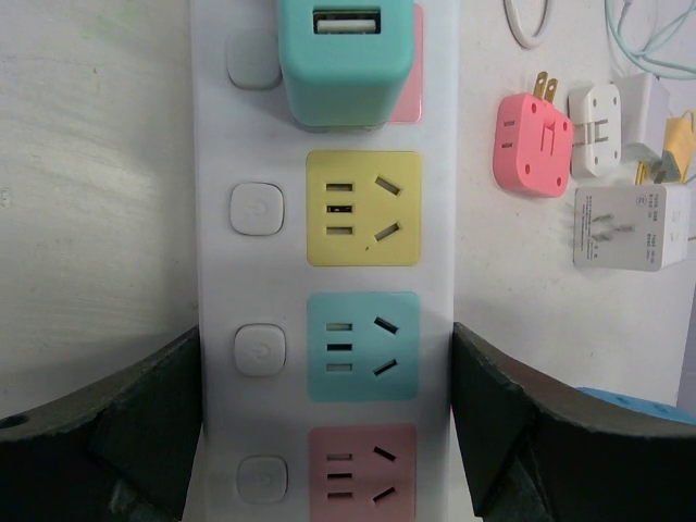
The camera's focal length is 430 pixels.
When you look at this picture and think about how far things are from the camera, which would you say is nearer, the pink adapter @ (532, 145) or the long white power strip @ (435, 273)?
the long white power strip
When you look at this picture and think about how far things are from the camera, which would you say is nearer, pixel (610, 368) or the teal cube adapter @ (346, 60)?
the teal cube adapter @ (346, 60)
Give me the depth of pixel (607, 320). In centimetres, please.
approximately 38 centimetres
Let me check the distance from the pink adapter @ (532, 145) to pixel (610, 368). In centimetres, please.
approximately 26 centimetres
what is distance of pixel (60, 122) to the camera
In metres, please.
approximately 0.12 metres
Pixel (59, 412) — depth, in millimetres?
approximately 81 millimetres
